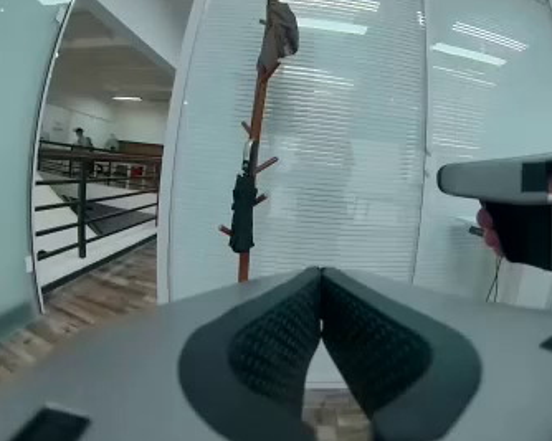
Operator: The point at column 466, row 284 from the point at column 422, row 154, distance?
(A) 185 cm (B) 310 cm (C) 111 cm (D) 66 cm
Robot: D
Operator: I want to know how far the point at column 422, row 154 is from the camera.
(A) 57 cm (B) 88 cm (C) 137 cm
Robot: B
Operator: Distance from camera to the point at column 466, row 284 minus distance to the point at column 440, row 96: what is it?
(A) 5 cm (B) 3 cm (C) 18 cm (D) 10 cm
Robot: C
